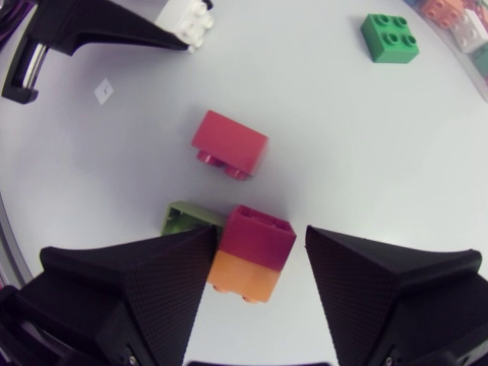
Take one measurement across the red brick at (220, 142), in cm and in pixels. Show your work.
Real span ≈ 3.2 cm
Edges: (196, 130), (258, 161)
Apparent span = √((258 − 196)² + (161 − 130)²) = 69 px
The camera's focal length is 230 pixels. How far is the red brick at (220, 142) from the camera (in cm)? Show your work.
Depth = focal length × real span ÷ apparent span = 230 × 3.2 ÷ 69 = 10.7 cm
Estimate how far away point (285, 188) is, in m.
0.133
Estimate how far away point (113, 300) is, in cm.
3.5
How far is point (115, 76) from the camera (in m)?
0.140
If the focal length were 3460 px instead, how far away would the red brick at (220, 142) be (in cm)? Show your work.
Depth = focal length × real span ÷ apparent span = 3460 × 3.2 ÷ 69 = 160.5 cm
